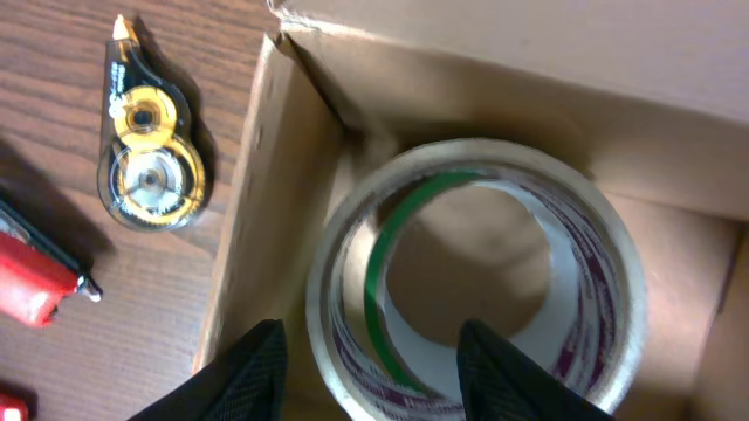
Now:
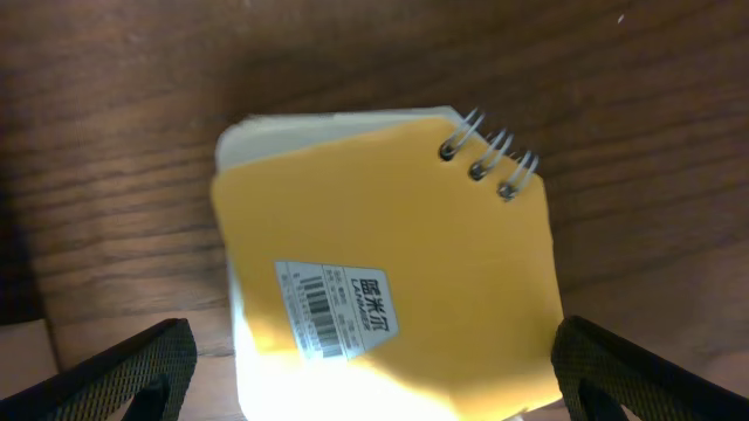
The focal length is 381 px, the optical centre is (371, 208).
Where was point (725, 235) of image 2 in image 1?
out of view
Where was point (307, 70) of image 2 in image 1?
out of view
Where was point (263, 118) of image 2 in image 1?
out of view
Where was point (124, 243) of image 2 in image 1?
out of view
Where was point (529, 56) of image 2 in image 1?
out of view
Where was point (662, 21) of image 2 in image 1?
out of view
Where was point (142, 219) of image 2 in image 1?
out of view
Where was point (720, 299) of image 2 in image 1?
out of view
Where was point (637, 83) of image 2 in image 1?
out of view
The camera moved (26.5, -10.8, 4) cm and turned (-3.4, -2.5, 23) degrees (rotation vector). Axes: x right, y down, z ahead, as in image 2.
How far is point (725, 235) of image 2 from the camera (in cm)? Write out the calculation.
In image 1: out of view, so can't triangulate
Depth by eye ~ 10.4 cm
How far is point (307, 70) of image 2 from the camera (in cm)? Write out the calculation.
In image 1: out of view, so can't triangulate
Depth by eye ~ 10.7 cm
